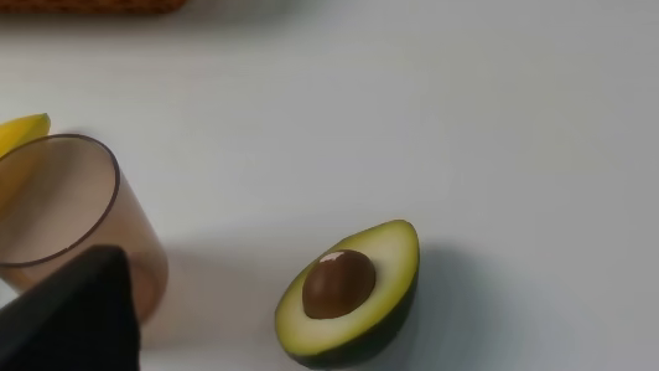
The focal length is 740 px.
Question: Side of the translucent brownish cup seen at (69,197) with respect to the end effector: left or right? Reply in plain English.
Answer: Relative to the end effector, the translucent brownish cup seen at (69,197) falls on the left.

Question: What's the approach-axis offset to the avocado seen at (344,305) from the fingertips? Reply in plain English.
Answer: The gripper's remaining advance to be level with the avocado seen at (344,305) is 183 mm.

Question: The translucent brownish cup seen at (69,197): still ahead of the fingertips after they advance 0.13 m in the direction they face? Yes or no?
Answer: yes

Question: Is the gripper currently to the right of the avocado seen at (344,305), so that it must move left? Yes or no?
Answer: yes

